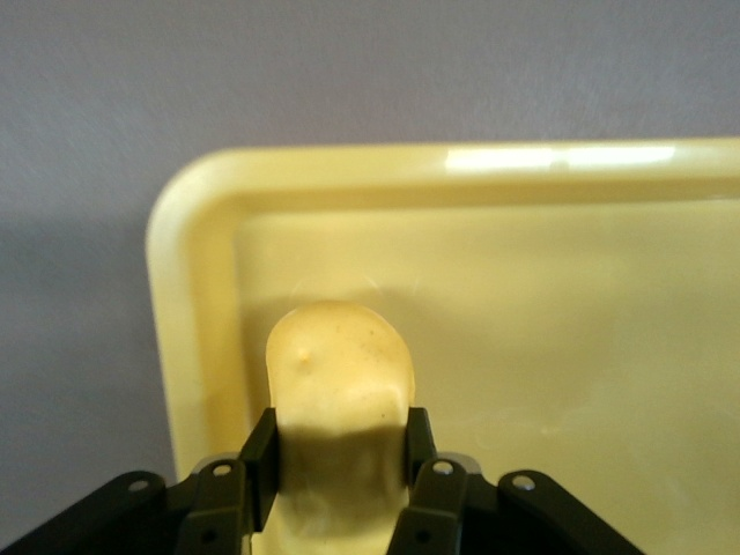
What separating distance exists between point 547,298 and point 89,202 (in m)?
0.205

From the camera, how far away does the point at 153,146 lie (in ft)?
0.600

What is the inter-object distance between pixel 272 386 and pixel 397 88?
0.128 metres

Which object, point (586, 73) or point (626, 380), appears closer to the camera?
point (586, 73)

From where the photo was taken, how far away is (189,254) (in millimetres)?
182

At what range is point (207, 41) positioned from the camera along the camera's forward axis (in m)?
0.176

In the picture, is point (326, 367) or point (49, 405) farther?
point (49, 405)

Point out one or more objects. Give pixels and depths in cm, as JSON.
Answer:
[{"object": "yellow-orange potato", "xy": [341, 400], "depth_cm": 13.9}]

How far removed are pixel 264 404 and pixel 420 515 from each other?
0.140 m

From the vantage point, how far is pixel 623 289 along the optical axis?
21.0cm

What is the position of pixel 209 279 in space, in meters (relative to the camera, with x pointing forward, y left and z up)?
(0.191, 0.070, 0.001)

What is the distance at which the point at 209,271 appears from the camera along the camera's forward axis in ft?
0.624

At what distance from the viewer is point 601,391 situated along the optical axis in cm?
21.8

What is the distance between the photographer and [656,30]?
0.623 feet

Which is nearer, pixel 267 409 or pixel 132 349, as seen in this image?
pixel 267 409

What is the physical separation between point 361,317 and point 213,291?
7.3cm

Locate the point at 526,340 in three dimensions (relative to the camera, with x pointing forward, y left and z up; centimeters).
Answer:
(21.2, -7.2, -2.7)

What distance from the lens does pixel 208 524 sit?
0.089 metres
